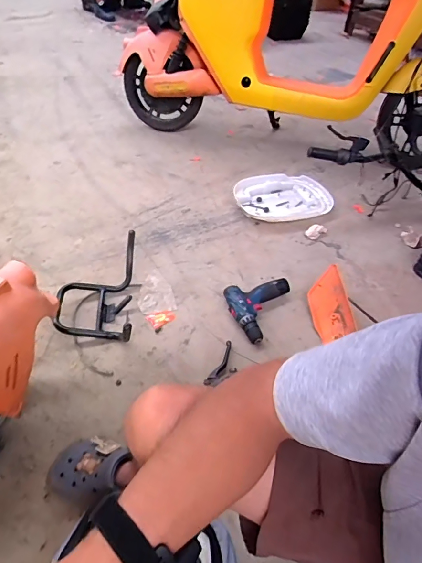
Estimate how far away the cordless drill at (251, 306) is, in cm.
107.9
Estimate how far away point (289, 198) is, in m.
1.421
